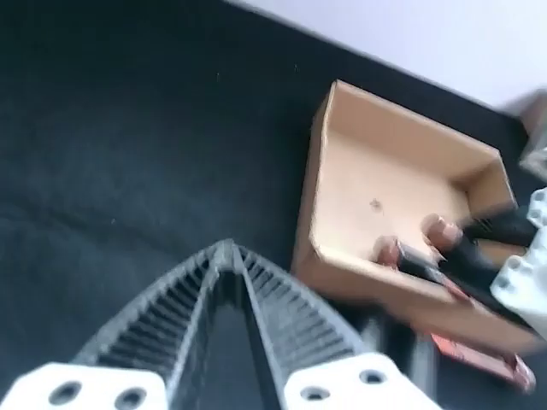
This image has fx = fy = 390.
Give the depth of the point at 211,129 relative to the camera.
The point at 211,129 sits about 27.6 cm away.
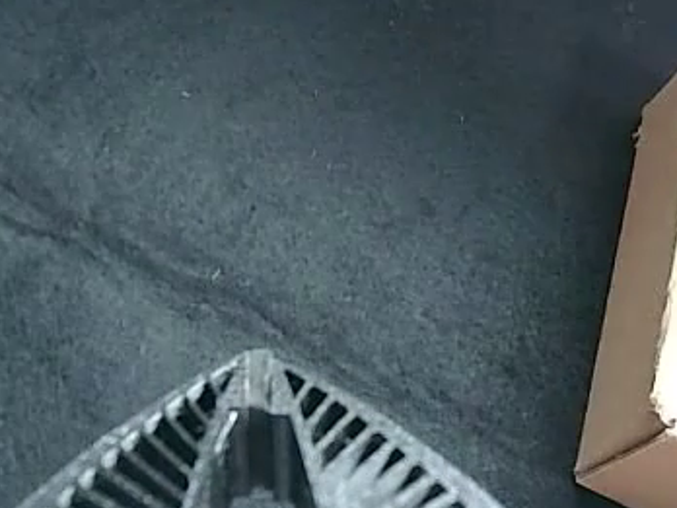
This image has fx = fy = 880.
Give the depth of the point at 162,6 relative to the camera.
The point at 162,6 sits about 25.7 cm away.
